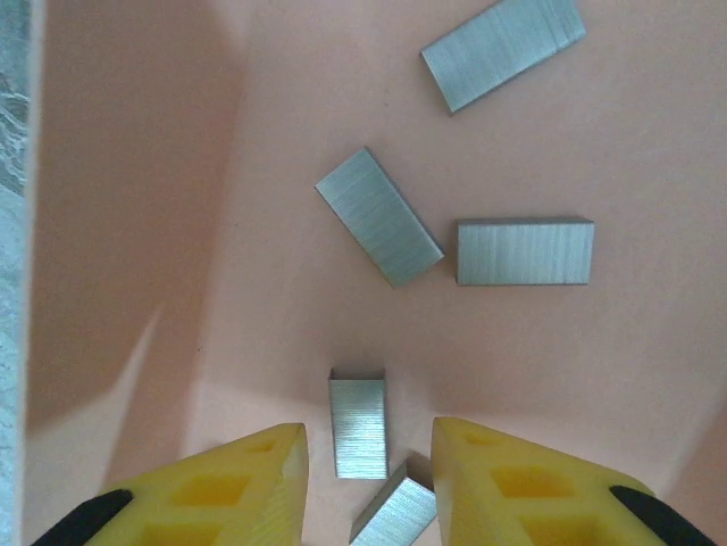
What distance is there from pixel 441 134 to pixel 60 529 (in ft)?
0.279

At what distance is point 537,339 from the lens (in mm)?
95

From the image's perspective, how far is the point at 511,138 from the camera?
84 mm

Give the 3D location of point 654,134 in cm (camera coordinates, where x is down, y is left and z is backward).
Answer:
(-2.6, -5.4, -8.1)

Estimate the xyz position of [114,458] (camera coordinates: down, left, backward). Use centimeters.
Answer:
(3.6, 4.9, -8.5)

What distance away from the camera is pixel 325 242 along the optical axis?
0.305 feet

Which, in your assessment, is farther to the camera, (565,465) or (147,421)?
(147,421)

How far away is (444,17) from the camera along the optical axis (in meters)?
0.080

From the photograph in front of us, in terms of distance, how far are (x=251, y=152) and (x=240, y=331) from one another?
0.130 ft

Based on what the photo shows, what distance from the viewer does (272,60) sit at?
0.084 metres

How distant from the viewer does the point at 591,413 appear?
9.8 cm

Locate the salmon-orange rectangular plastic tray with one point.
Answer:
[136,226]

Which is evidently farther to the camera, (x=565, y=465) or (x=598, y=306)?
(x=598, y=306)

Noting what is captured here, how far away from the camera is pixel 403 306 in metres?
0.095

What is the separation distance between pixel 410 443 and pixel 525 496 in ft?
0.119

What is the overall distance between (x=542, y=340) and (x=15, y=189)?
0.121 m

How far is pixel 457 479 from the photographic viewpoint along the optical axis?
0.236 ft
